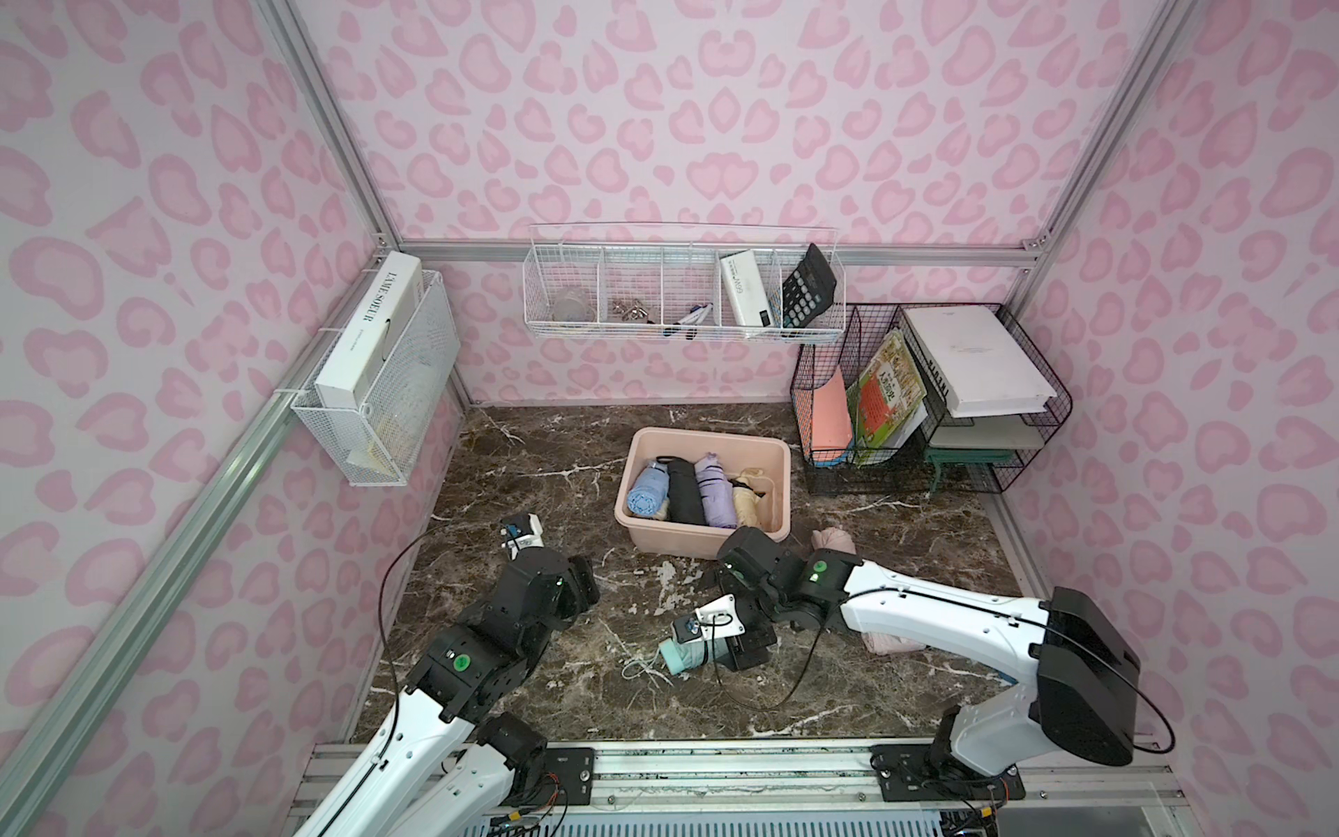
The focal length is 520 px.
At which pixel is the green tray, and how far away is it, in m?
(952, 441), 0.939 m
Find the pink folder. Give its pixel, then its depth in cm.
(829, 413), 115.5 cm
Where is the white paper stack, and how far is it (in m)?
(976, 363), 0.959 m
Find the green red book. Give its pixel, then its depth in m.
(886, 406), 1.036 m
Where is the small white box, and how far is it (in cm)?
(747, 284), 93.2 cm
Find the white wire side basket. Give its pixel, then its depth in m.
(378, 442), 0.744 m
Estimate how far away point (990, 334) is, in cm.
101.6
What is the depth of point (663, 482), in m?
0.96
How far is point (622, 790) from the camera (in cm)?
73.9
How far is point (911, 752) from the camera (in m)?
0.76
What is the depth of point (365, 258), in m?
0.90
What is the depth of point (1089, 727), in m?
0.42
